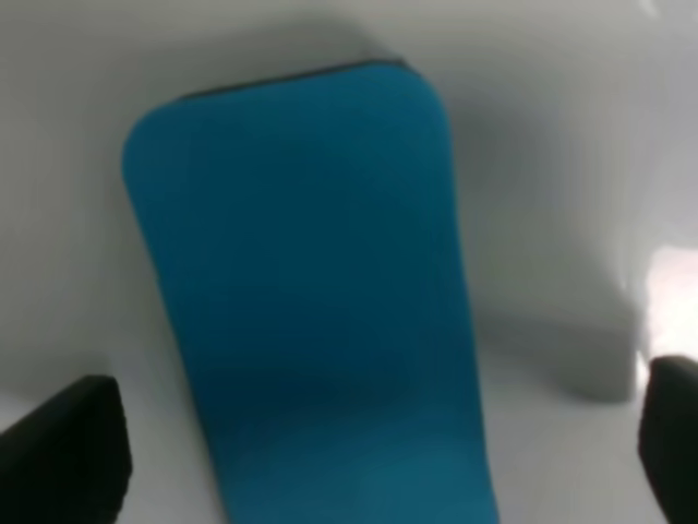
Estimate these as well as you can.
Let me know the depth of the eraser at pixel x=316, y=294. 11.1 cm
What is the Euclidean distance between the eraser at pixel x=316, y=294 and point x=68, y=164? 5.3 cm
What's the depth to point x=356, y=78? 10.2 cm
